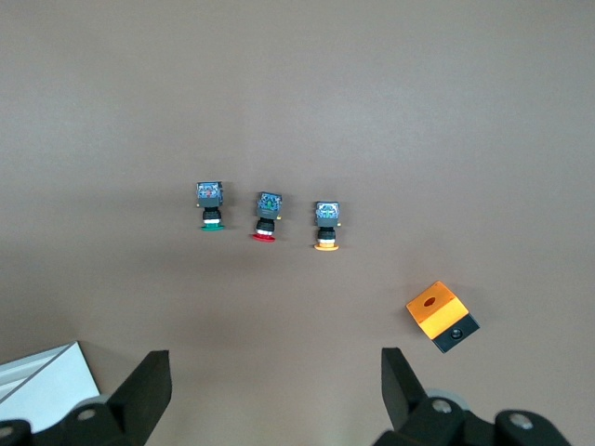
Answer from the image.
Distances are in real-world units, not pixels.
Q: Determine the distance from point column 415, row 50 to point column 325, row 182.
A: 24.2 cm
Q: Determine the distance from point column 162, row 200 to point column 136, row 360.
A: 30.3 cm
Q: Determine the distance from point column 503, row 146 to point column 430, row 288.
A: 25.8 cm
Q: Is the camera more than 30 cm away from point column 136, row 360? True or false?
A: true
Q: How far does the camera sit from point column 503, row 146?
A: 56.9 cm
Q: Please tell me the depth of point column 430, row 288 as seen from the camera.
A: 61.0 cm
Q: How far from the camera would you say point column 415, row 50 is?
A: 54.5 cm
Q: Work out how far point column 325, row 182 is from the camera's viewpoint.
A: 58.5 cm
